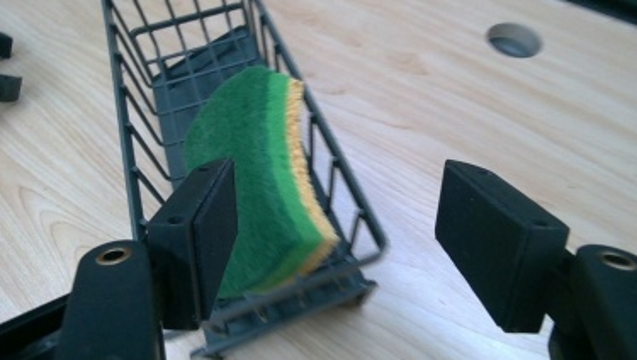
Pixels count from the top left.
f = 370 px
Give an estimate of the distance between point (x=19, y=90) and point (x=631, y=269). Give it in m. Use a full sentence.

The vector from point (x=19, y=90) to point (x=631, y=269) has a length of 0.40 m.

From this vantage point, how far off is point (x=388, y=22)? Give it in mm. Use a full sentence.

The depth of point (x=388, y=22) is 362 mm.

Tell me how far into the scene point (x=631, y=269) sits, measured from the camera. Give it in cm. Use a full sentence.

Point (x=631, y=269) sits 6 cm from the camera.

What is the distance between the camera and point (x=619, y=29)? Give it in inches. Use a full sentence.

The distance between the lens and point (x=619, y=29) is 14 in.

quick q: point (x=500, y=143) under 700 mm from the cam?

yes

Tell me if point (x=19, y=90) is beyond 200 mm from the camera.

yes

